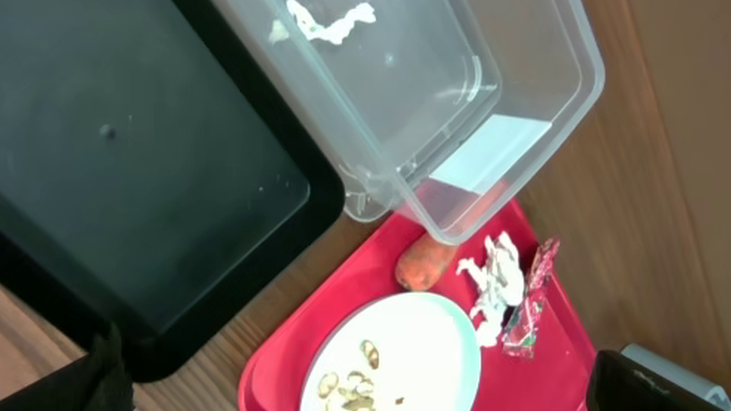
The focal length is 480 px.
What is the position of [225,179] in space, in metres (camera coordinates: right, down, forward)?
(-0.097, -0.018, 0.331)

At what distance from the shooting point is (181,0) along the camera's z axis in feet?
0.972

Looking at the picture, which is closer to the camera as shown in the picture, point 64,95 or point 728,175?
point 64,95

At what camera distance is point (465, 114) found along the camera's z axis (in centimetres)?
41.8

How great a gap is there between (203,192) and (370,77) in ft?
0.504

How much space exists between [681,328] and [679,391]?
2.438ft

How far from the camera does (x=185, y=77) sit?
1.011 feet

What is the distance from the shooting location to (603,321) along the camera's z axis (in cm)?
58.6

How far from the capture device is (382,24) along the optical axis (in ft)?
1.218

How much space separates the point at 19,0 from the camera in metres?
0.261

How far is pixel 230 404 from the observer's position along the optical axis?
0.361m

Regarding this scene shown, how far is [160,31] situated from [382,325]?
278mm

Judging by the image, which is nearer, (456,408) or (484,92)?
(484,92)

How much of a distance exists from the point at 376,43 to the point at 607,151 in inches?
12.44

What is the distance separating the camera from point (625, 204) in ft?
1.863

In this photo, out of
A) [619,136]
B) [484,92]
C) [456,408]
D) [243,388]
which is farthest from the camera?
[619,136]

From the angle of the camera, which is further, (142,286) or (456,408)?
(456,408)

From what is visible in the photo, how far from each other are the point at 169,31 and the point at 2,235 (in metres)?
0.156

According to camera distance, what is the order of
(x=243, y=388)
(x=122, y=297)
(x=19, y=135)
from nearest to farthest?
1. (x=19, y=135)
2. (x=122, y=297)
3. (x=243, y=388)

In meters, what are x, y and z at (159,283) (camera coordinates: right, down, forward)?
(-0.139, 0.052, 0.321)

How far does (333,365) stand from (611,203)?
0.374 m

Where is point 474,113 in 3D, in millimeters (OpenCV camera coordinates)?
(94, -80, 418)

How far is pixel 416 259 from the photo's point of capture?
390 millimetres
